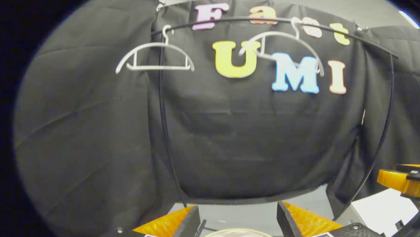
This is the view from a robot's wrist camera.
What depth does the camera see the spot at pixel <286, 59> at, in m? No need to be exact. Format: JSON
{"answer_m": 0.90}

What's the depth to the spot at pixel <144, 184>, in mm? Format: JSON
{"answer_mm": 987}

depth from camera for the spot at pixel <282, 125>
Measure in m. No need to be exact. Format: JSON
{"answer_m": 0.99}

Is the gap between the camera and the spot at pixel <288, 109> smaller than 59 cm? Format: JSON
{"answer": false}

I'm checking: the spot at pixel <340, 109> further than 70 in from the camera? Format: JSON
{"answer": false}

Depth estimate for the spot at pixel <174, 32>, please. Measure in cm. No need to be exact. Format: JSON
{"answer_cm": 104}

